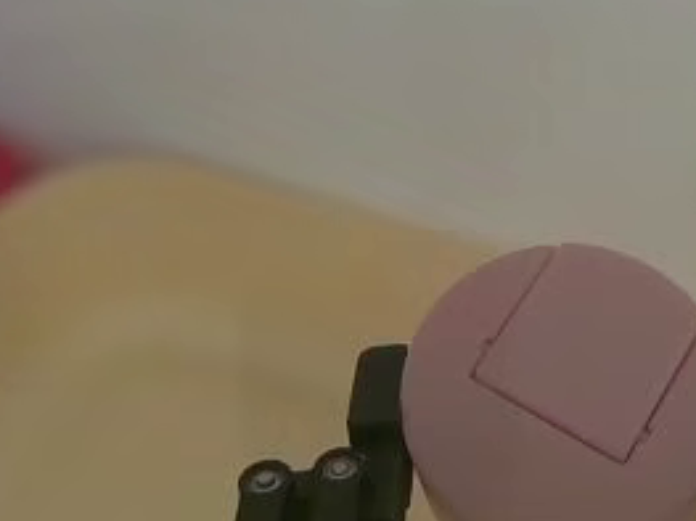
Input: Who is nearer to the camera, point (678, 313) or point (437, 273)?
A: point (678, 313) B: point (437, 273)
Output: A
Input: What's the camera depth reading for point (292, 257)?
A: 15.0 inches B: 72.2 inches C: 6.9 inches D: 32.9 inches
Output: A
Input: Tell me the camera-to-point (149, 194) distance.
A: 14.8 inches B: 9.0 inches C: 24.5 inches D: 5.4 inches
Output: A
